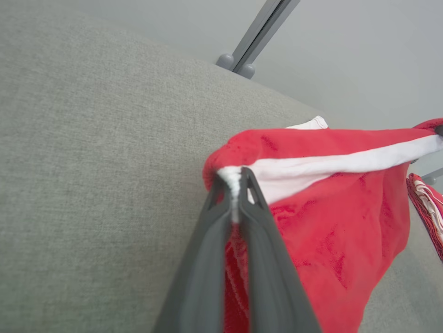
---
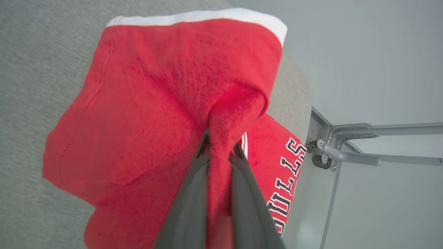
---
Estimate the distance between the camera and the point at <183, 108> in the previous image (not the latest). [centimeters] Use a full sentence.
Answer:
The point at <183, 108> in the previous image (not the latest) is at a depth of 22 cm.
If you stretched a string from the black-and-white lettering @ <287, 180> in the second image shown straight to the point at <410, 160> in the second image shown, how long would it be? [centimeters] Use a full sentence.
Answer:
Measured in 3D, the distance from the black-and-white lettering @ <287, 180> in the second image shown to the point at <410, 160> in the second image shown is 77 cm.
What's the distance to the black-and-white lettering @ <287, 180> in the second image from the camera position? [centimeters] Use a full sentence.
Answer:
From the lens, the black-and-white lettering @ <287, 180> in the second image is about 26 cm away.
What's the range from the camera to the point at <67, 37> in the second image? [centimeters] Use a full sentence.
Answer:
The point at <67, 37> in the second image sits 16 cm from the camera.
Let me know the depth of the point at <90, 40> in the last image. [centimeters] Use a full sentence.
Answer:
As far as I can tell, the point at <90, 40> in the last image is 17 cm from the camera.
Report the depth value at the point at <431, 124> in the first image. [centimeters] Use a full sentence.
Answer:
The depth of the point at <431, 124> in the first image is 23 cm.
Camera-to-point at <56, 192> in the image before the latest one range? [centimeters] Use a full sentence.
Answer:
The point at <56, 192> in the image before the latest one appears at a camera distance of 14 cm.
